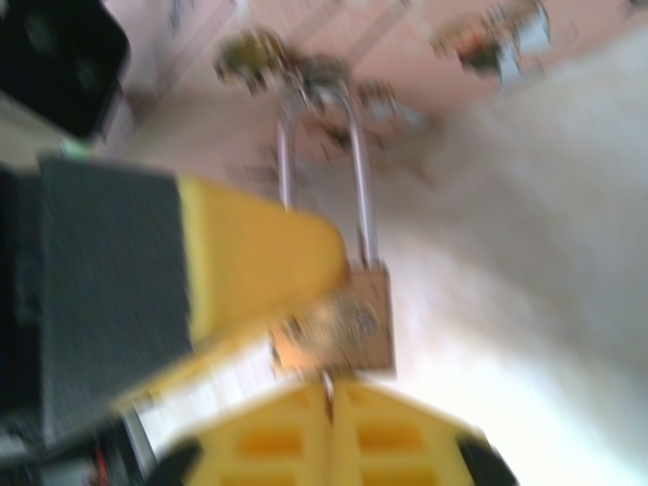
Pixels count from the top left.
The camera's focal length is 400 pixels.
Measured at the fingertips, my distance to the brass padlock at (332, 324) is 1.7 cm.
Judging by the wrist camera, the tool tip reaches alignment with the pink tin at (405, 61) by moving up.
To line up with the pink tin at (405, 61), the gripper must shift right.
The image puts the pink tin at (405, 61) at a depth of 10.4 cm.
